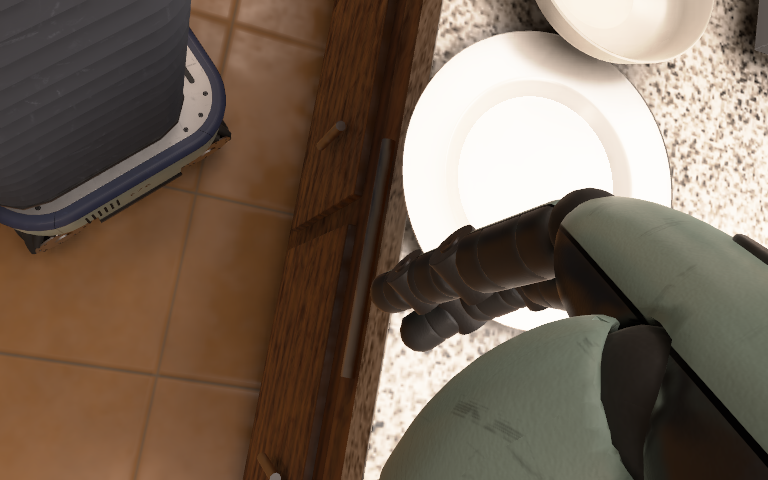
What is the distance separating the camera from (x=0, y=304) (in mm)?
1300

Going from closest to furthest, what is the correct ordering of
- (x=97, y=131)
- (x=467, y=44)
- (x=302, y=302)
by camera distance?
(x=467, y=44) → (x=97, y=131) → (x=302, y=302)

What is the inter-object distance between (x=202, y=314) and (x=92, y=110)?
64.6 cm

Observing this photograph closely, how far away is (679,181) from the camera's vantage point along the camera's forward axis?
647 millimetres

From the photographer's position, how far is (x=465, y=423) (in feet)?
0.263

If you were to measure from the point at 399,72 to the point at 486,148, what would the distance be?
10.97 inches

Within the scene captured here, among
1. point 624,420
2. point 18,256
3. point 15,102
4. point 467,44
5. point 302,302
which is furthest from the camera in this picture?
point 18,256

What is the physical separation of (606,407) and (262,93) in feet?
4.864

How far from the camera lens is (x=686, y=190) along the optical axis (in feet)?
2.129

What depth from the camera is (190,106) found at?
3.933ft

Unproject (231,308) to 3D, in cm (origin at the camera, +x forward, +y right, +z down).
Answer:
(142.9, -31.9, 14.3)

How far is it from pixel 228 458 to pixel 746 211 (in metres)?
1.102

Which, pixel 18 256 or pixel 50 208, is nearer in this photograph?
pixel 50 208

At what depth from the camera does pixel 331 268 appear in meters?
0.957

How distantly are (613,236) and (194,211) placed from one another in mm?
1395

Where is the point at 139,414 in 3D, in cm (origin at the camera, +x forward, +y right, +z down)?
(135.7, -48.5, 34.6)

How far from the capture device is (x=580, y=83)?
605mm

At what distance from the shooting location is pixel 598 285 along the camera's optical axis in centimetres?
9.1

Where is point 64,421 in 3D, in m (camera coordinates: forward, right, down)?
(1.315, -0.615, 0.349)

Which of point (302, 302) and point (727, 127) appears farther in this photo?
point (302, 302)

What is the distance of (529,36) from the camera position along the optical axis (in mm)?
591

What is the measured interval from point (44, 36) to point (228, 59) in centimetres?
92.0

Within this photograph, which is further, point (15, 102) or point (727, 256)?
point (15, 102)
